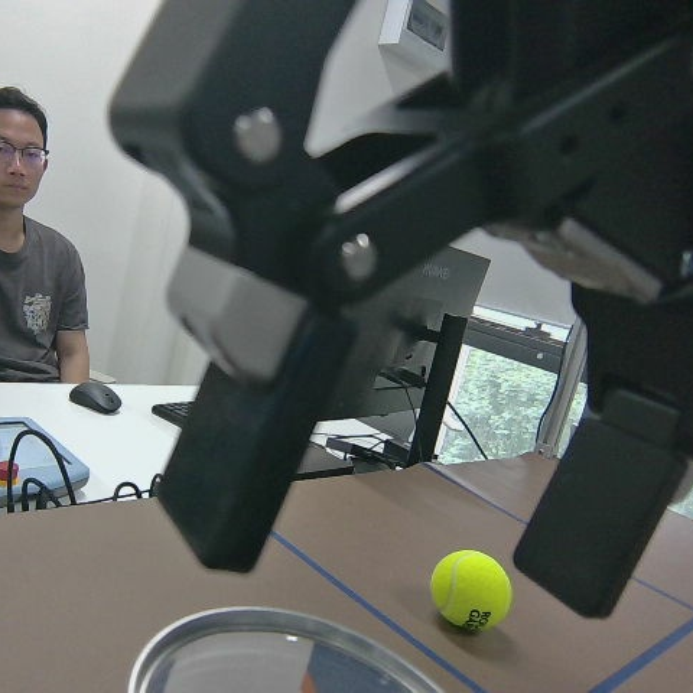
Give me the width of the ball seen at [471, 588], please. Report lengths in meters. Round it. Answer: approximately 0.07 m
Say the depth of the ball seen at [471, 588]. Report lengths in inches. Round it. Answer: approximately 23 in
